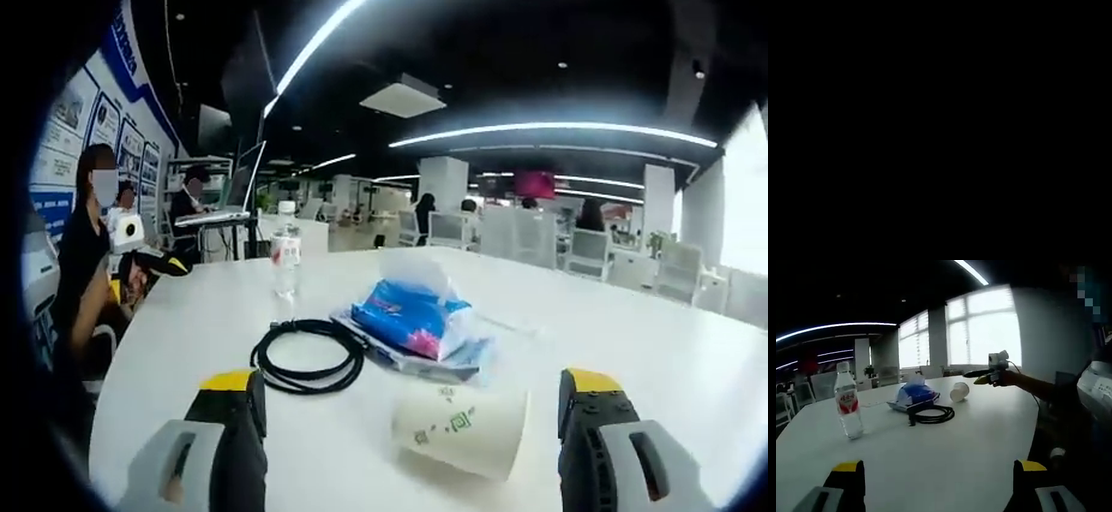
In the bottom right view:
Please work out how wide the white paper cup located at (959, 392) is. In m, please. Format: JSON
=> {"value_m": 0.091}
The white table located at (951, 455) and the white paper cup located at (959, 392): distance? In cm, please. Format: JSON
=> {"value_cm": 33.6}
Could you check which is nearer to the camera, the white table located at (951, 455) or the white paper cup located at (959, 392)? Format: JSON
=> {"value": "white table"}
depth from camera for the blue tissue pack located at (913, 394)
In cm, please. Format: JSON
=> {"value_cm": 45.3}
